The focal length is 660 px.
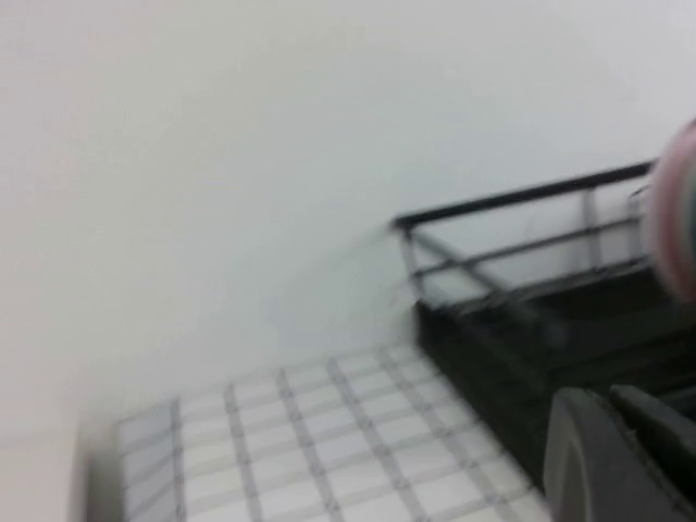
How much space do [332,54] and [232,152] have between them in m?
0.109

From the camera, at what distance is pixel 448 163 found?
1.901 ft

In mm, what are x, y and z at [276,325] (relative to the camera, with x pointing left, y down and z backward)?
(66, 52, -589)

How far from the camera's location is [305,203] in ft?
1.814

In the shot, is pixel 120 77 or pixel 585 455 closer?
pixel 585 455

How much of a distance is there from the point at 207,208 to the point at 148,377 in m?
0.160

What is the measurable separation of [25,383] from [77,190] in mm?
170

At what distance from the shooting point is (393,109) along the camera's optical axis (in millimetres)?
547

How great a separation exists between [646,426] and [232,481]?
1.367 feet

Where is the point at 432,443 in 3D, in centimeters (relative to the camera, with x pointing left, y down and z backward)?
(-6.0, 13.0, -49.0)

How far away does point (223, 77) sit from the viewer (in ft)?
1.642

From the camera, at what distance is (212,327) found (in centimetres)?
57.2

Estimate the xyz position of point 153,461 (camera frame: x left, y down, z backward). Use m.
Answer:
(0.150, 0.148, -0.507)

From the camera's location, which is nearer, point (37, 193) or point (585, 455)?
point (585, 455)

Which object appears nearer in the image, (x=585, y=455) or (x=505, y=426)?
(x=585, y=455)

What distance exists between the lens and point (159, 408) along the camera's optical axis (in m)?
0.577

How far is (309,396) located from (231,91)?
25.9 centimetres

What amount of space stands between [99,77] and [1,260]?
0.156 metres

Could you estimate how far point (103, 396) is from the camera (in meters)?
0.566

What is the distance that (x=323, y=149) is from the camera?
541mm

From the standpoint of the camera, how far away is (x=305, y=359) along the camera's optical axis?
0.604 meters
